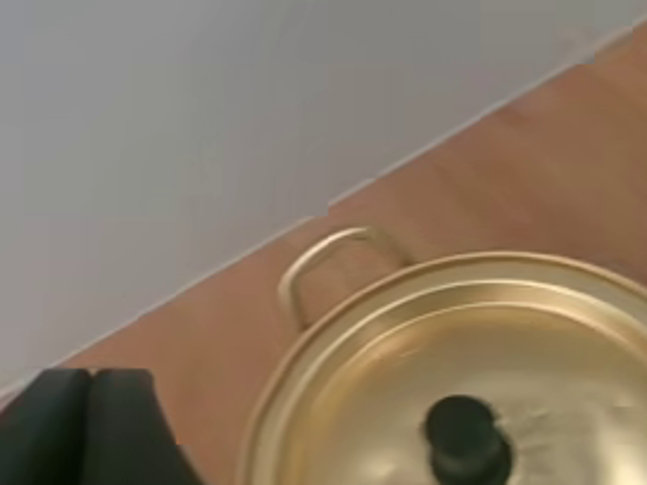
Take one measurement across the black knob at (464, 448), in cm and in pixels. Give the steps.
Actual size ≈ 2.3 cm
Edges: (432, 465), (498, 432)
Apparent size = √((498 - 432)² + (465 - 432)²) = 74 px
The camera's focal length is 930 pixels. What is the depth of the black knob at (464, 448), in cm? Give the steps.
Distance = focal length · actual size / apparent size = 930 · 2.3 / 74 = 28.9 cm
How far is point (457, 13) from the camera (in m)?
0.457
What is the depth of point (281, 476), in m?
0.337
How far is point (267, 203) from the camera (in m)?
0.493
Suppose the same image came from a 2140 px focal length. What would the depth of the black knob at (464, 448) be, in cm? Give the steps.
Distance = focal length · actual size / apparent size = 2140 · 2.3 / 74 = 66.5 cm
